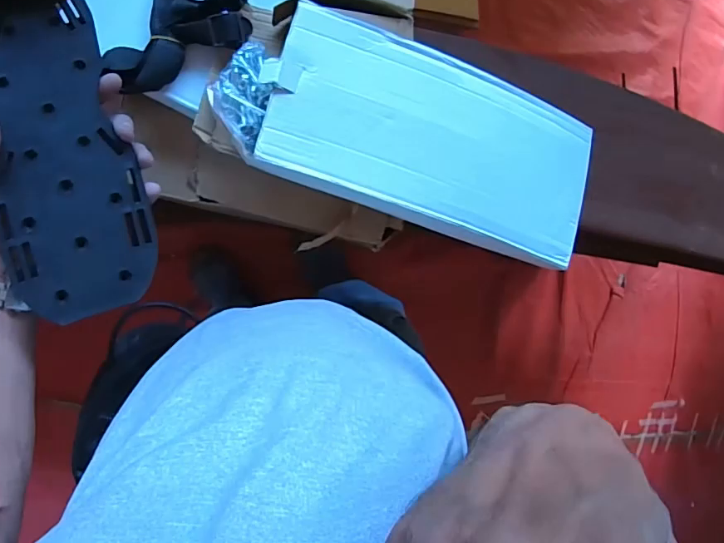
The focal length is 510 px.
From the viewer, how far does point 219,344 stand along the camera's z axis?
1.197 feet

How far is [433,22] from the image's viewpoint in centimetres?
122.3

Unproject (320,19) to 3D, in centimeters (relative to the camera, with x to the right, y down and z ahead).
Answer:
(-2.5, -21.6, 40.3)

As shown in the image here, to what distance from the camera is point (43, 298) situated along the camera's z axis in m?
0.34

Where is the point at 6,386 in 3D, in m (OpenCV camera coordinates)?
(-0.287, 0.098, 0.338)

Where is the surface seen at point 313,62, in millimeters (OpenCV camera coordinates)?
(-34, -176, 405)

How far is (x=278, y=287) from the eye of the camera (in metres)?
1.31

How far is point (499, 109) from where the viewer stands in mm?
453

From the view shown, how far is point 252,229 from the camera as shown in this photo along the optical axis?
1236 millimetres

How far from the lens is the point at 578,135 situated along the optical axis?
0.48m

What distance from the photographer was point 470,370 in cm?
153.3

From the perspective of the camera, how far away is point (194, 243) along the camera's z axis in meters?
1.36
